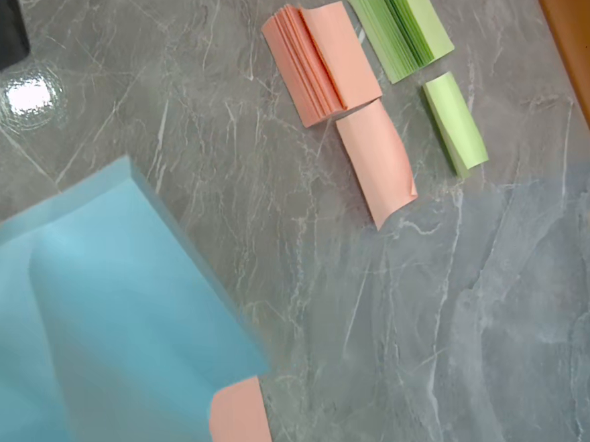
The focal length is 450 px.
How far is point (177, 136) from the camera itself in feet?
0.91

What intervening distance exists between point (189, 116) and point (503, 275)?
11.30 inches

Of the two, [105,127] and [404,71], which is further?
[404,71]

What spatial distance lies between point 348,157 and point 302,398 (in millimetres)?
163

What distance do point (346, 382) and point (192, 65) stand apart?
0.727 feet

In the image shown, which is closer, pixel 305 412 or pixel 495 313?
pixel 305 412

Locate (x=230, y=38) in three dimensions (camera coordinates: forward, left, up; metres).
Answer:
(0.314, 0.048, 0.119)

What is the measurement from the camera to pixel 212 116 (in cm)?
29.5

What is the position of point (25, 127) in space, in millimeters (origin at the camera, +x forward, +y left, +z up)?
(229, 152, 49)

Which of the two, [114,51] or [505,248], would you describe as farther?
[505,248]

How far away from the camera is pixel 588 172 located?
1.667 feet

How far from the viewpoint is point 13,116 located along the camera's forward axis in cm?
22.6

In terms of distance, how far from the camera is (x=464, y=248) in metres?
0.40

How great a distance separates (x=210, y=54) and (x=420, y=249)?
0.680 ft

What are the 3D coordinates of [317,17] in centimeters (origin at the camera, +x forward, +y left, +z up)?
(35.1, -1.3, 14.3)

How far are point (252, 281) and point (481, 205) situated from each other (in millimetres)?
225

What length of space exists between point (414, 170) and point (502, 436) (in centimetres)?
19.7

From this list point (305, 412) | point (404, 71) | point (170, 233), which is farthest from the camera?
point (404, 71)

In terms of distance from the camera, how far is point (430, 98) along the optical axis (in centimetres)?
39.9

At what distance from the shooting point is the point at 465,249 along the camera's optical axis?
39.7cm

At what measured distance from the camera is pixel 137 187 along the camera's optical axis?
0.08 m

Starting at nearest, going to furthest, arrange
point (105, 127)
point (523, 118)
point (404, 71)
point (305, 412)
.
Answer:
1. point (105, 127)
2. point (305, 412)
3. point (404, 71)
4. point (523, 118)

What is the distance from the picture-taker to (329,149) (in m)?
0.34
